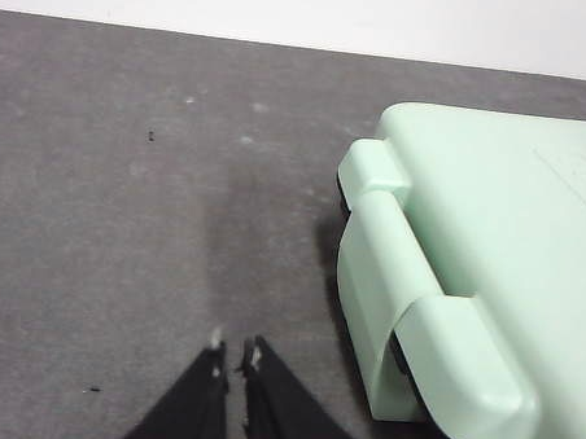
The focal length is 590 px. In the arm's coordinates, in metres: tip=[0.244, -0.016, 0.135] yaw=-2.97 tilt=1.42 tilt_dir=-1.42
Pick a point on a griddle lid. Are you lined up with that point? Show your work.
Griddle lid: pixel (501, 282)
Where the gripper would land, going straight down: below the image
Offset right in the image ≈ 0.097 m
Offset up in the image ≈ 0.078 m
Image right, in the arm's axes = (cos(yaw), sin(yaw)) = (cos(-2.97), sin(-2.97)) = (-0.985, -0.171)
Image up, in the arm's axes = (-sin(yaw), cos(yaw)) = (0.171, -0.985)
Move = offset right · image right + offset up · image up = 0.097 · (-0.985, -0.171) + 0.078 · (0.171, -0.985) = (-0.082, -0.093) m
Goal = tip + move = (0.244, -0.016) + (-0.082, -0.093) = (0.162, -0.109) m
Length of the move = √((-0.082)² + (-0.093)²) = 0.124 m
Lined up (within 0.02 m)? 0.124 ≥ 0.02, so no
